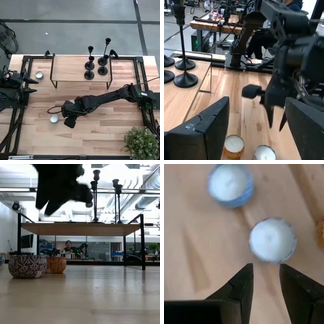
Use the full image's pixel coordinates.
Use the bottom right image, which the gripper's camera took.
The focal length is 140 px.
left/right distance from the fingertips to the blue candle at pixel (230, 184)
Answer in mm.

left: 45 mm

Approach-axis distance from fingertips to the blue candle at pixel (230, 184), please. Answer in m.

0.115 m

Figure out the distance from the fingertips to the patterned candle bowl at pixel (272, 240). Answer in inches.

3.1 in

